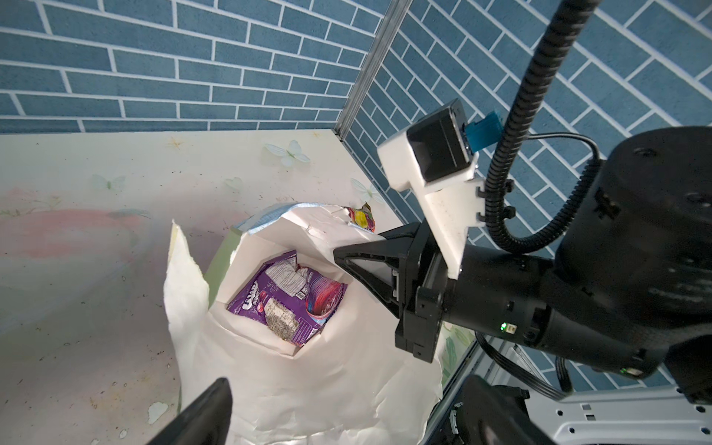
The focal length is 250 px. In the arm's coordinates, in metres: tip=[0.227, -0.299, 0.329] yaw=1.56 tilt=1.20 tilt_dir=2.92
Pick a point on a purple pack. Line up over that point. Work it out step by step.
Purple pack: pixel (287, 297)
Going straight down, the gripper lands at: (230, 431)
Error right in the picture ≈ 0.027 m
Error up in the picture ≈ 0.141 m
Picture right, in the arm's axes = (cos(yaw), sin(yaw)) = (cos(1.56), sin(1.56)) = (0.011, 1.000)
Picture up, in the arm's axes = (-sin(yaw), cos(yaw)) = (-1.000, 0.011)
Move = error right · picture right + error up · picture up = 0.027 · (0.011, 1.000) + 0.141 · (-1.000, 0.011) = (-0.141, 0.029) m
Goal = tip + move = (0.227, -0.299) + (-0.141, 0.029) = (0.086, -0.270) m
Length of the move = √((-0.141)² + 0.029²) = 0.144 m
Lined up before the move (within 0.02 m)? 0.144 ≥ 0.02, so no
